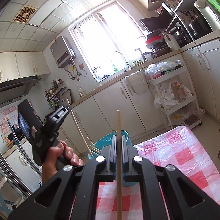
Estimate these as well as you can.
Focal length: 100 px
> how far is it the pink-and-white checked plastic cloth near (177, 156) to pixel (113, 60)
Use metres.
1.601 metres
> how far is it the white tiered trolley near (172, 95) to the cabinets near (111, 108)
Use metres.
0.670 metres
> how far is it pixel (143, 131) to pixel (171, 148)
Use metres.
0.897 metres
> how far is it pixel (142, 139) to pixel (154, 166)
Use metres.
1.217 metres
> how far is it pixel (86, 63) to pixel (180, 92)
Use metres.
1.491 metres
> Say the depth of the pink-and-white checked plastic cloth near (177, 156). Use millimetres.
265 millimetres
